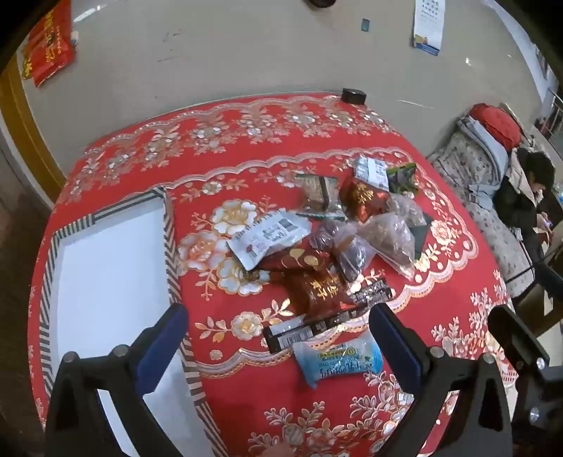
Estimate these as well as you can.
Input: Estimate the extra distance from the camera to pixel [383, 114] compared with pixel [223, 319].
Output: about 0.462 metres
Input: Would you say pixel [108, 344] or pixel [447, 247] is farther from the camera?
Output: pixel [447, 247]
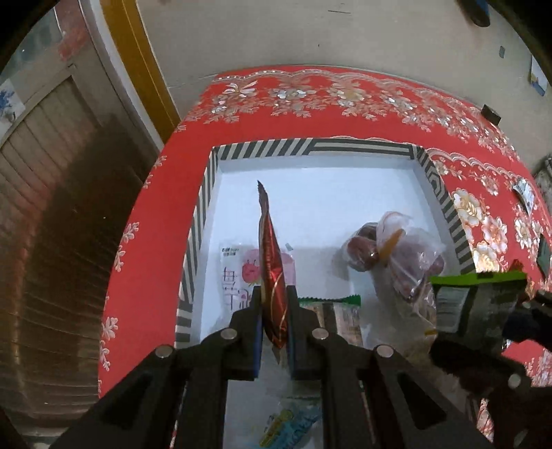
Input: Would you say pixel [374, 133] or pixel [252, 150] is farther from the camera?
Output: pixel [374, 133]
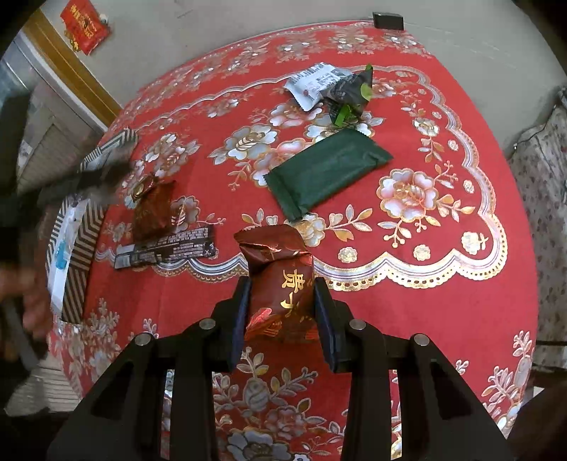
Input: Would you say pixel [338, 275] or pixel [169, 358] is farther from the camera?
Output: pixel [338, 275]
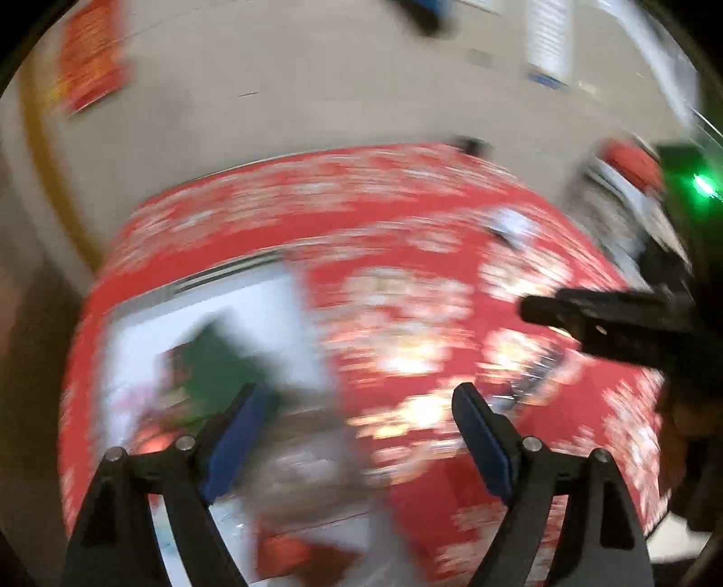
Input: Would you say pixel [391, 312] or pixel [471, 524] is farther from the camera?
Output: pixel [391, 312]
